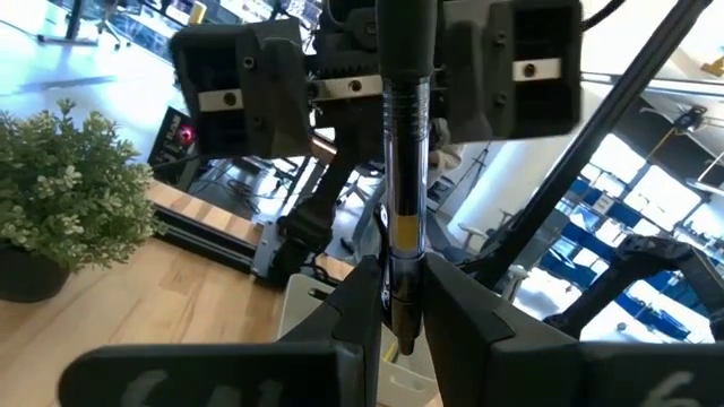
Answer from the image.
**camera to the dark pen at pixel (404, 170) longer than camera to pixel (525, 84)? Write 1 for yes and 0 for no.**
0

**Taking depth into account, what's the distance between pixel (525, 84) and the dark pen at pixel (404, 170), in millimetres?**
107 mm.

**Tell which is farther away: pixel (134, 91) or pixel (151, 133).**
Pixel (134, 91).

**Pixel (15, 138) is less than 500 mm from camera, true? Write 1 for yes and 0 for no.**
1

